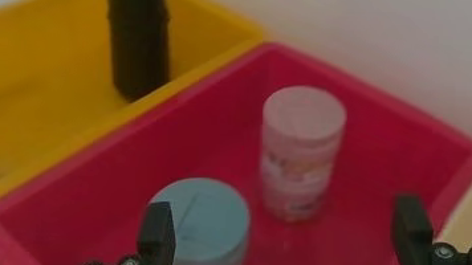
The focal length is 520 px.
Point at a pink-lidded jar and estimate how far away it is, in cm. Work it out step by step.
Position in the image: (305, 117)
Endpoints: (301, 219), (305, 87)
Apparent size = √((305 - 301)² + (219 - 87)²) = 132 px
Real size ≈ 8.6 cm
Distance from the camera = focal length × real size / apparent size = 520 × 8.6 / 132 = 33.9 cm
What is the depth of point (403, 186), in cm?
35.7
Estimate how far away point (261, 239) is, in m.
0.33
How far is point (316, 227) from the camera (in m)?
0.34
